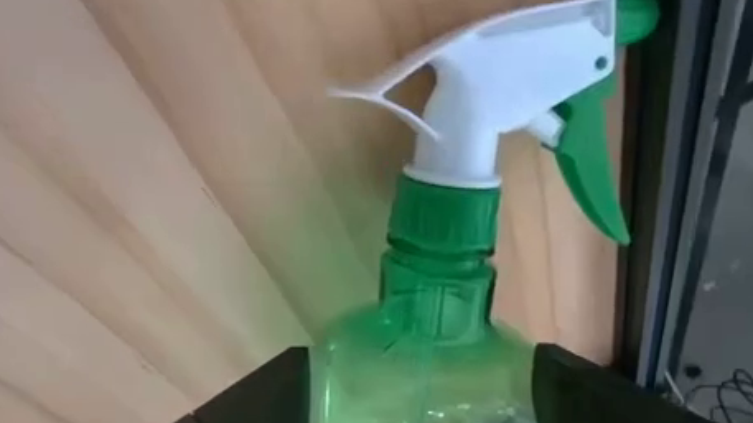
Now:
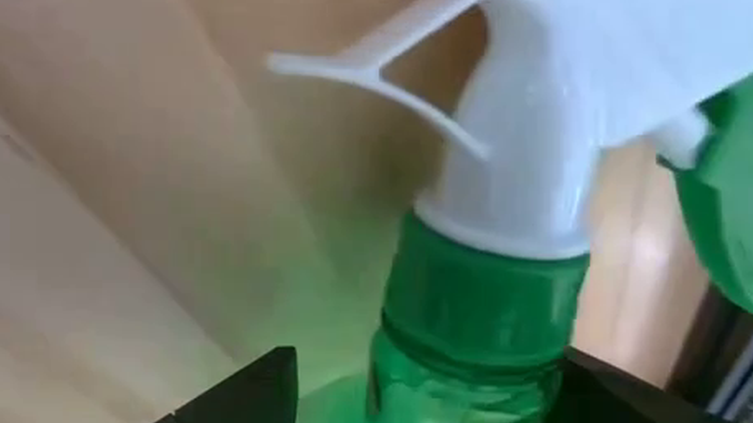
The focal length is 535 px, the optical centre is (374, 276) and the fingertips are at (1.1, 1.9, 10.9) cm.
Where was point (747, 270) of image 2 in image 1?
[602, 207]
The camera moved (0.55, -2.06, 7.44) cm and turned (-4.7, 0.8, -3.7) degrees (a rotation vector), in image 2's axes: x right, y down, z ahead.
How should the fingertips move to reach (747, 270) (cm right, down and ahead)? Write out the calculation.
Same point in image 1: (602, 207)
Lens distortion: small
Corrected for the turn = (602, 207) rotated by (4.7, -0.8, 3.7) degrees = (602, 177)
Disparity in x = 602 − 747 = -145 px
Pixels from centre = 602 − 374 = 228 px
Depth = (focal length × move right − pixels from centre × move ahead) / disparity = (535 × 0.55 − 228 × 7.44) / (-145) = (294.25 − 1696.32) / (-145) = -1402.07 / (-145) = 9.7 cm
Right of the camera = (x − centre x) × depth / focal length = (747 − 374) × 9.7 / 535 = 6.8 cm
Down from the camera = (y − centre y) × depth / focal length = (270 − 276) × 9.7 / 535 = -0.1 cm
Offset = (right, down, depth) − fingertips = (6.8, -0.1, 9.7) − (1.1, 1.9, 10.9) = (5.7, -2.0, -1.2) cm
Between the fingers? no
